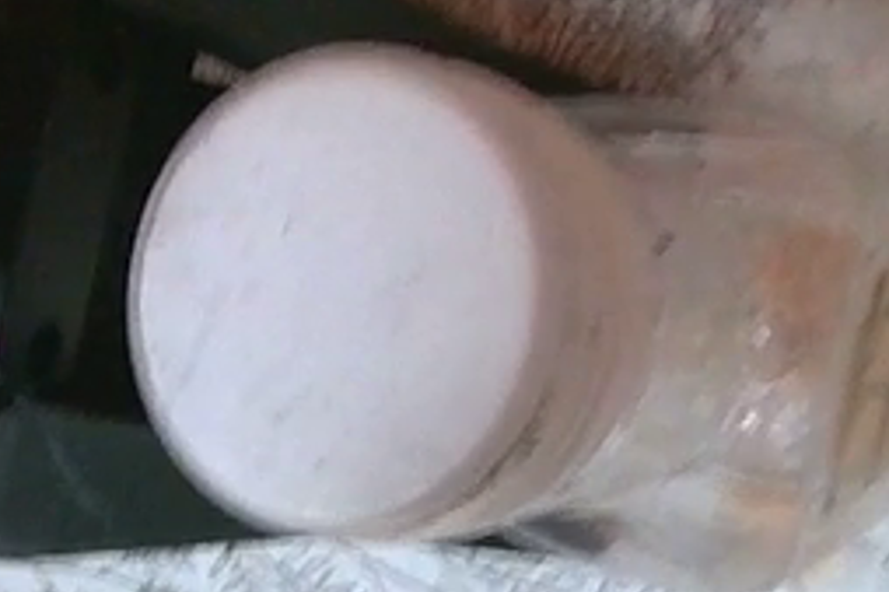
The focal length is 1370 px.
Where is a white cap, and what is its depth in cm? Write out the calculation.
Position in the image: (393, 264)
Endpoints: (133, 269), (642, 316)
Span in pixels = √((642 − 133)² + (316 − 269)²) = 511 px
Actual span ≈ 4.1 cm
Depth = focal length × actual span / span in pixels = 1370 × 4.1 / 511 = 11.0 cm
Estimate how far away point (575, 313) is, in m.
0.10
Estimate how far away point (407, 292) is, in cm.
10.2
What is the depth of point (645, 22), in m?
0.26
